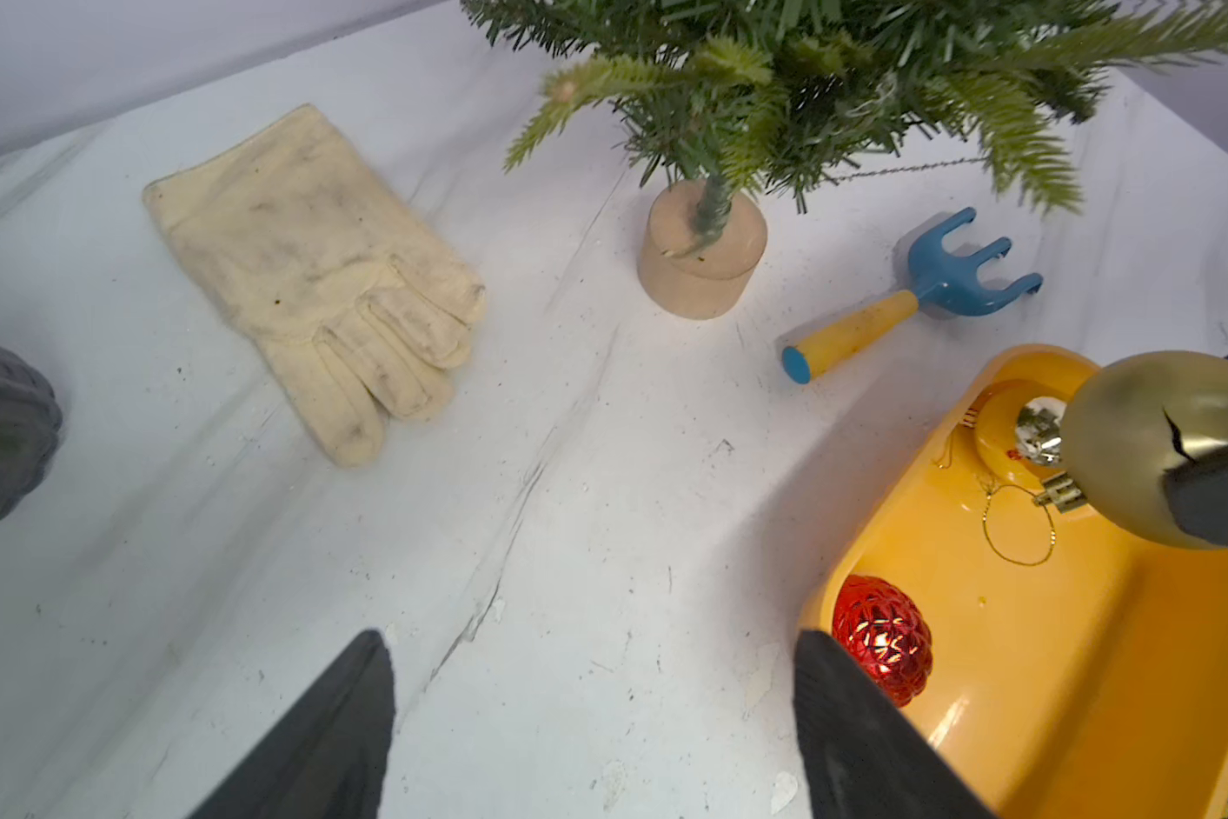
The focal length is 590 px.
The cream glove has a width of 12.8 cm.
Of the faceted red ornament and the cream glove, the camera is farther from the cream glove.
